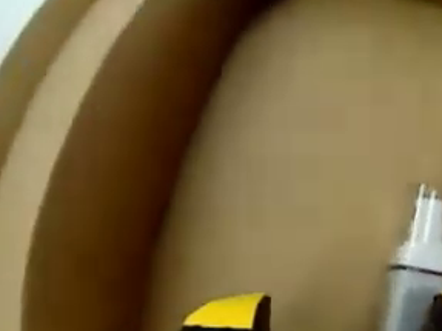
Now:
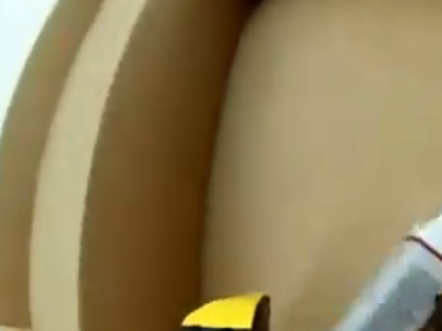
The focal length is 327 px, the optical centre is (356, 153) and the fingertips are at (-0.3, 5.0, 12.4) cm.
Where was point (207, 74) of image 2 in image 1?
[200, 66]
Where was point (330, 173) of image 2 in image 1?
[300, 180]
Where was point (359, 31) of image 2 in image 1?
[352, 52]
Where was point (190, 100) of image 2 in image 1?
[179, 87]
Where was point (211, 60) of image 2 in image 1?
[208, 53]
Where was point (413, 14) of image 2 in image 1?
[405, 45]
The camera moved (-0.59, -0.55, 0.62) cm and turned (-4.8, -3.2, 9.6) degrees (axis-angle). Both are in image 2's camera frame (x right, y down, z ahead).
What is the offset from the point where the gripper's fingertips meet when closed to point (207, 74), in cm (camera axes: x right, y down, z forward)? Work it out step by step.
In image 1: (200, 66)
Lens distortion: too large to triangulate
Depth ≈ 15.1 cm
Right of the camera ≈ -7.6 cm
Down from the camera ≈ -4.0 cm
From the fingertips = (right, down, depth) - fingertips = (-7.6, -4.0, 15.1) - (-0.3, 5.0, 12.4) = (-7.3, -9.0, 2.7) cm
Between the fingers? no
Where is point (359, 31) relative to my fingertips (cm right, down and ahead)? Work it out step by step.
In image 1: (352, 52)
Lens distortion: small
With the camera's turn undone = (352, 52) rotated by (4.8, 3.2, -9.6) degrees = (351, 22)
Shift in y = 22 - 31 = -9 px, too small to triangulate
Depth ≈ 18.8 cm
Right of the camera ≈ 0.2 cm
Down from the camera ≈ -7.4 cm
From the fingertips = (right, down, depth) - fingertips = (0.2, -7.4, 18.8) - (-0.3, 5.0, 12.4) = (0.5, -12.4, 6.4) cm
Between the fingers? no
